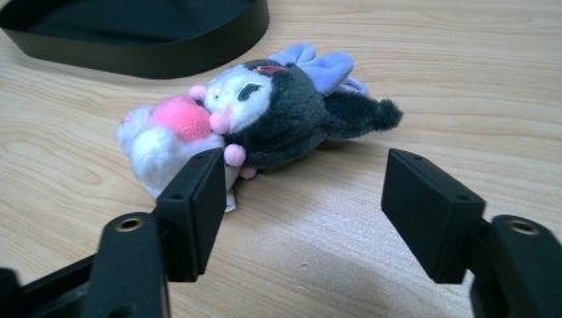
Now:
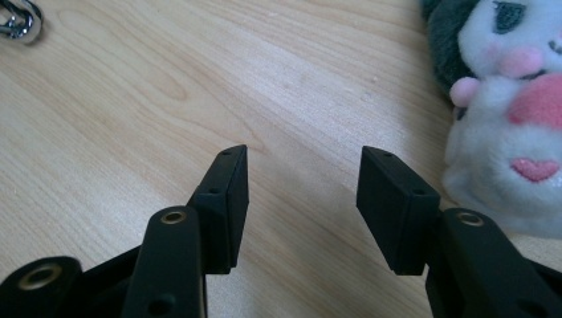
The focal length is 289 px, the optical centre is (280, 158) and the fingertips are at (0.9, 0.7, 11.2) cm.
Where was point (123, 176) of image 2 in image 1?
[38, 254]
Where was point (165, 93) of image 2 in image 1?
[83, 182]
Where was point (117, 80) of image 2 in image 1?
[44, 181]
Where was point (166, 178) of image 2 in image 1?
[76, 246]
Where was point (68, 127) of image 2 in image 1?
out of view
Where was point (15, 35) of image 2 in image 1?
out of view
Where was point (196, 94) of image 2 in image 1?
[108, 178]
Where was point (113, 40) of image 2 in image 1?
[46, 154]
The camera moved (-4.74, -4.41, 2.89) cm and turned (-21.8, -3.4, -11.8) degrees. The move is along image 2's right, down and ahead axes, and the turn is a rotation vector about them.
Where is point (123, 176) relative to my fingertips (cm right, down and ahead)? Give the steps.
Match in image 1: (38, 254)
Lens distortion: small
Corrected for the turn = (38, 254) rotated by (21.8, 3.4, 11.8) degrees = (67, 94)
Disparity in y = 94 - 176 = -82 px
Pixels from centre = 94 - 158 = -64 px
Depth = (focal length · move down - pixels from centre · move ahead) / disparity = (289 · (-4.41) - (-64) · 2.89) / (-82) = (-1274.49 - (-184.96)) / (-82) = -1089.53 / (-82) = 13.3 cm
Right of the camera = (x - centre x) · depth / focal length = (123 - 280) · 13.3 / 289 = -7.2 cm
Down from the camera = (y - centre y) · depth / focal length = (176 - 158) · 13.3 / 289 = 0.8 cm
From the fingertips = (right, down, depth) - fingertips = (-7.2, 0.8, 13.3) - (0.9, 0.7, 11.2) = (-8.1, 0.1, 2.1) cm
Is that point where the fingertips would close? no
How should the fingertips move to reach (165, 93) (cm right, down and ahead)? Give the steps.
Match in image 1: (83, 182)
Lens distortion: small
Corrected for the turn = (83, 182) rotated by (21.8, 3.4, 11.8) degrees = (106, 30)
Disparity in y = 30 - 93 = -63 px
Pixels from centre = 30 - 158 = -128 px
Depth = (focal length · move down - pixels from centre · move ahead) / disparity = (289 · (-4.41) - (-128) · 2.89) / (-63) = (-1274.49 - (-369.92)) / (-63) = -904.57 / (-63) = 14.4 cm
Right of the camera = (x - centre x) · depth / focal length = (165 - 280) · 14.4 / 289 = -5.7 cm
Down from the camera = (y - centre y) · depth / focal length = (93 - 158) · 14.4 / 289 = -3.2 cm
From the fingertips = (right, down, depth) - fingertips = (-5.7, -3.2, 14.4) - (0.9, 0.7, 11.2) = (-6.6, -3.9, 3.2) cm
Is that point where the fingertips would close? no
